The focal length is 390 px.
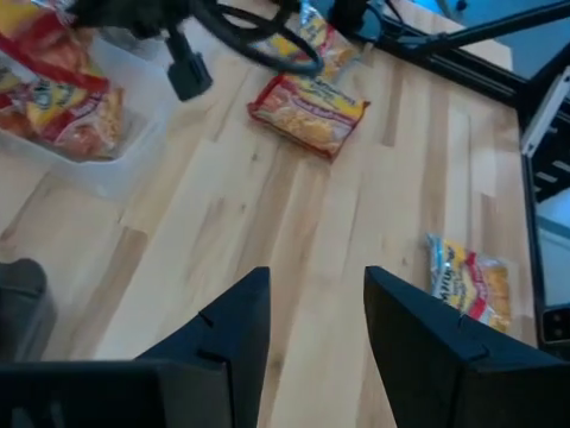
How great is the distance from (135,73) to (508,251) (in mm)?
579

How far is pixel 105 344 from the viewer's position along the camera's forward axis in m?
0.355

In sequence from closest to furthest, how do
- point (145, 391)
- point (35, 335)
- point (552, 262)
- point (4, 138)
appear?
1. point (145, 391)
2. point (35, 335)
3. point (4, 138)
4. point (552, 262)

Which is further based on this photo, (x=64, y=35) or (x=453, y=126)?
(x=453, y=126)

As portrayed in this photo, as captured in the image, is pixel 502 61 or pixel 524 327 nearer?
pixel 524 327

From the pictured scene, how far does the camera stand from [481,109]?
27.48 inches

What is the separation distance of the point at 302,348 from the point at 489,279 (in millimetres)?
252

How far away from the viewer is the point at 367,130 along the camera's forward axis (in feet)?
1.927

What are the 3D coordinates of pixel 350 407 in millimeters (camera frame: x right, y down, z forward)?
(68, 198, 392)

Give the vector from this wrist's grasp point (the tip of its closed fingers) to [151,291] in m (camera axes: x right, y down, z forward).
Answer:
(-0.145, 0.059, 0.279)

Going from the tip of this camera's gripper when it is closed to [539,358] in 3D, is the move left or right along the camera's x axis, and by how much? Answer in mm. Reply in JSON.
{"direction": "right", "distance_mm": 30}

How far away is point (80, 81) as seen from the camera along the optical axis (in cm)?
32.2

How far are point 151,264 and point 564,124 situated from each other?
77.8 cm

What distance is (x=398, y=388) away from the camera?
0.083 m

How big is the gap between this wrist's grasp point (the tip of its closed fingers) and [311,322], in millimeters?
329

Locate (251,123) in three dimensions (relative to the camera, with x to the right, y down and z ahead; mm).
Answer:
(-47, -125, 530)

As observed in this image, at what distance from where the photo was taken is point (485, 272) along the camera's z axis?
1.573 feet

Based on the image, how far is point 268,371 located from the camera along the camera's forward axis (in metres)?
0.386

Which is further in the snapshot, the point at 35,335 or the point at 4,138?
the point at 4,138

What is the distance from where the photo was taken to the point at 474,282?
1.539 feet

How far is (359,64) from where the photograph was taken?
65.6cm

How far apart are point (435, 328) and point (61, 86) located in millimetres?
420

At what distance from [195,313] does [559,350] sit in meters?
0.439

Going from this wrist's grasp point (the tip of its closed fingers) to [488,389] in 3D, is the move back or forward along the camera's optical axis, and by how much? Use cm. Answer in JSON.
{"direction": "back", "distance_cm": 5.7}

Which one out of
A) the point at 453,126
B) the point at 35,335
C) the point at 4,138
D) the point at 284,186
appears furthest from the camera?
the point at 453,126

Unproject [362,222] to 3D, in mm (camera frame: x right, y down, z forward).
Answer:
(101, 12, 504)

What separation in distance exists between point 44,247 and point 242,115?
0.957 ft
